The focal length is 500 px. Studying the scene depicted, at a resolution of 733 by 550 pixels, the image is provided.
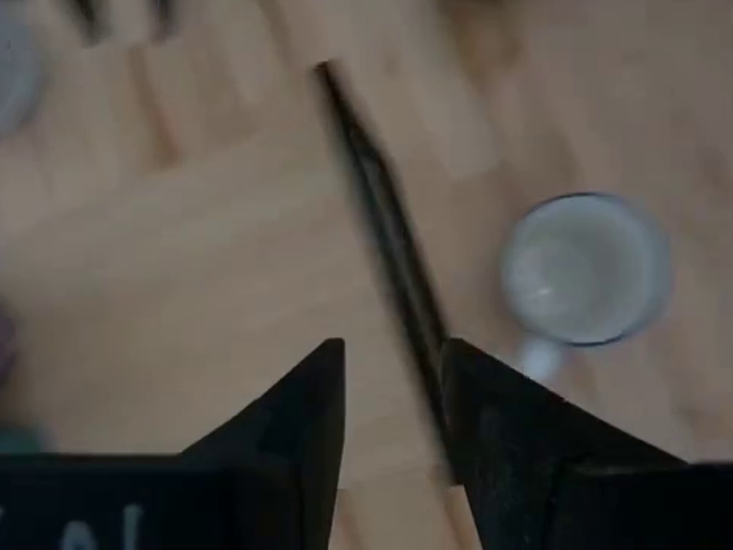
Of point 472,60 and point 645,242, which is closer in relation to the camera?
point 645,242

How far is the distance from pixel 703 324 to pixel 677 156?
12.5 centimetres

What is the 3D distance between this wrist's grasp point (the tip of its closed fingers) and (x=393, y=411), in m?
0.14

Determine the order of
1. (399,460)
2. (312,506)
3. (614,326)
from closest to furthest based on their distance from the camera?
(312,506)
(399,460)
(614,326)

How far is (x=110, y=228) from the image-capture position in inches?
11.11

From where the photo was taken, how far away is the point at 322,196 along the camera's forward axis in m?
0.26

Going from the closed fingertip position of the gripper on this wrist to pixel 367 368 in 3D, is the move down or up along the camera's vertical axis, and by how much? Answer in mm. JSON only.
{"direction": "down", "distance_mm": 27}

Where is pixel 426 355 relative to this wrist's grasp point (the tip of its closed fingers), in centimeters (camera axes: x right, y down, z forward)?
(2.2, 2.0, 13.7)

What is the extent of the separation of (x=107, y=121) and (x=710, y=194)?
50.4cm

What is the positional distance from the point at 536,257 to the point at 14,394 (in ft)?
1.03

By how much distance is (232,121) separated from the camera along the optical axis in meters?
0.43

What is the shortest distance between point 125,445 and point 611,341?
0.28 m

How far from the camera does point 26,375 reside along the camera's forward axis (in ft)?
0.93

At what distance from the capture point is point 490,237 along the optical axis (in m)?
0.39

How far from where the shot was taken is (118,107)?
1.468ft

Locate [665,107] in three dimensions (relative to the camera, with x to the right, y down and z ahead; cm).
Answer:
(22.4, -12.5, 37.3)

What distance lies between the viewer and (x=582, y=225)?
0.28m

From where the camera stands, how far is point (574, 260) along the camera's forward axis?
10.90 inches

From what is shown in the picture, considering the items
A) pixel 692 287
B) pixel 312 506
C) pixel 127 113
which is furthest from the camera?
pixel 127 113

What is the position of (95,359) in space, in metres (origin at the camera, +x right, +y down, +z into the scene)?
(-0.155, 0.049, 0.277)

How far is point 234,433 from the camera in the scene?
6.5 cm

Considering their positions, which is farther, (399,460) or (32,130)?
(32,130)

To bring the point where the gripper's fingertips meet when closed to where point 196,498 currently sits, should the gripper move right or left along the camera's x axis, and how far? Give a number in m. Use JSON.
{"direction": "left", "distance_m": 0.020}

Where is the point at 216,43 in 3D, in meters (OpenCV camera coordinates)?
(-0.134, -0.206, 0.437)

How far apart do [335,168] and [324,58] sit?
8.03 inches

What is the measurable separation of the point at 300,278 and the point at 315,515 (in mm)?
195

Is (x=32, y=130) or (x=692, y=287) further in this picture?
(x=32, y=130)
